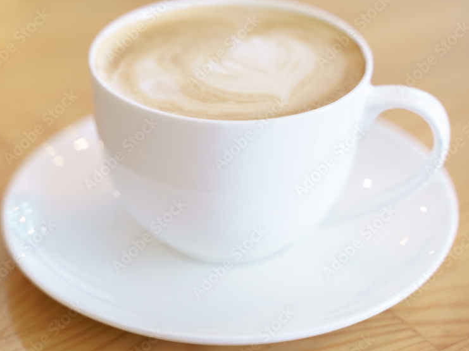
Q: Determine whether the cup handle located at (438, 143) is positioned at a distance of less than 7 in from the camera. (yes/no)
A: No.
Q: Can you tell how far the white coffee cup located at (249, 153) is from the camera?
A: About 11.6 in.
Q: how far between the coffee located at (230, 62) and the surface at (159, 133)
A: About 1.9 in.
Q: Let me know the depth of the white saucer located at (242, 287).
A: About 12.3 in.
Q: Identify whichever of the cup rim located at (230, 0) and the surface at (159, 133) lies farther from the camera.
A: The cup rim located at (230, 0).
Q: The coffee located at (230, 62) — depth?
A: About 13.1 in.
